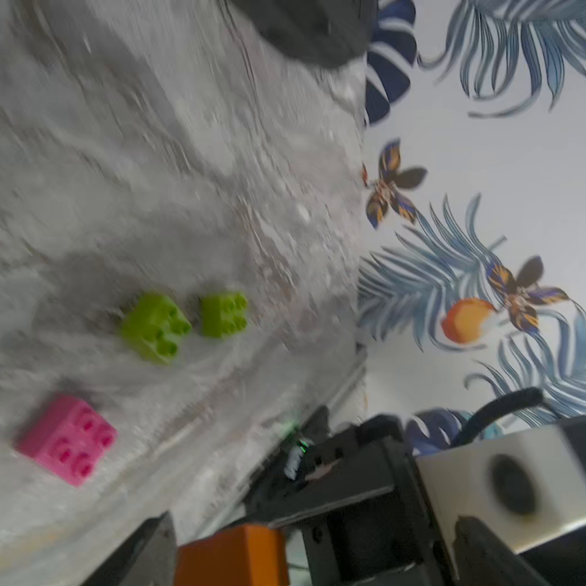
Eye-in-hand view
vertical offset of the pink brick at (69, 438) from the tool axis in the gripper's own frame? down 4.9 centimetres
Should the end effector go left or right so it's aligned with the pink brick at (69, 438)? left
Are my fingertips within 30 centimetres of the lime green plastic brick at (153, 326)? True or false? true
